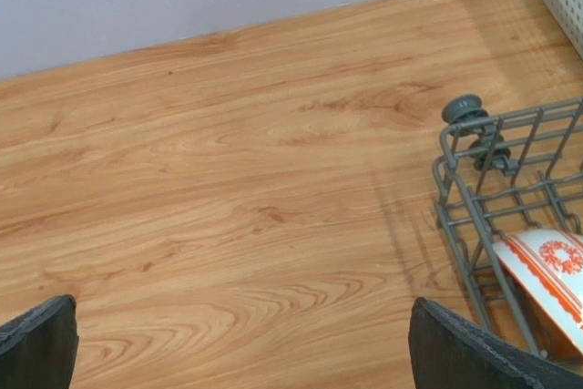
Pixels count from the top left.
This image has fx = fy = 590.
### Would the hand remain short of the bowl at (577, 303) following a 6.4 inches forward move along its axis?
no

### tcp to the rack at (503, 160) along the approach axis, how far
10.5 inches from the fingertips.

### For the bowl at (577, 303), what's the left/right correction for the gripper?
From here, 7.1 inches right.

